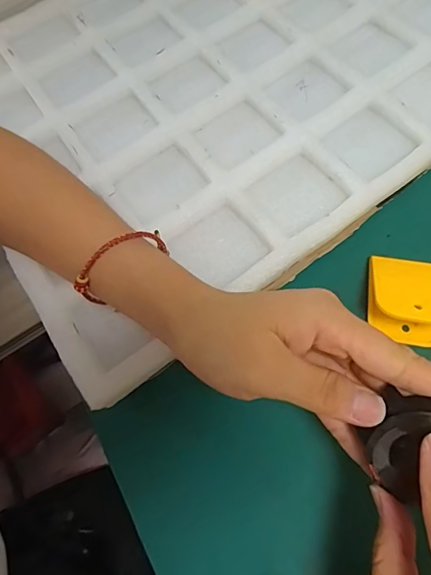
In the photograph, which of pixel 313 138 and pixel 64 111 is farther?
pixel 64 111

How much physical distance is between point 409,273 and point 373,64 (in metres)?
0.179

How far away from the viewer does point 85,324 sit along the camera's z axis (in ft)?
0.881

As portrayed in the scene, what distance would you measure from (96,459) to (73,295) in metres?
0.263

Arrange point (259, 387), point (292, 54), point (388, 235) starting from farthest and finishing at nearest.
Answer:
1. point (292, 54)
2. point (388, 235)
3. point (259, 387)

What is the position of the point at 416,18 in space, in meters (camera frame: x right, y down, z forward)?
(0.174, -0.232, 0.326)

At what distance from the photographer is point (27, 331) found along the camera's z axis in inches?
16.14

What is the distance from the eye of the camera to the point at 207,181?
0.289m

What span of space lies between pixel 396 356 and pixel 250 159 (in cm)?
17.8

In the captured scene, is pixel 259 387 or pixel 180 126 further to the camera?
pixel 180 126

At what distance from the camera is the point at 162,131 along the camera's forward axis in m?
0.307

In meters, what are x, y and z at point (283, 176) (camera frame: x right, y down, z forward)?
(0.050, -0.084, 0.295)

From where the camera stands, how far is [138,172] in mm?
306

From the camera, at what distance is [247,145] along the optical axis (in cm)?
29.8

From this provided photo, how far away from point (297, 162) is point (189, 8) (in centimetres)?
19.9

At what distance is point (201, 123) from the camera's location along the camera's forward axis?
1.032ft

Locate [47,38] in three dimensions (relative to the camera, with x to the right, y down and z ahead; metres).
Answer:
(-0.152, -0.231, 0.362)

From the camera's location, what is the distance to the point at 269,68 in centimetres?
32.4

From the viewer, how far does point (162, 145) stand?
307 millimetres

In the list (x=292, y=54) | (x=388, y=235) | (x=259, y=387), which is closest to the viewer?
(x=259, y=387)

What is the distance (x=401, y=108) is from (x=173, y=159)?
17.5 cm

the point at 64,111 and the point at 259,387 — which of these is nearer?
the point at 259,387

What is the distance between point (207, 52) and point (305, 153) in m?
0.130
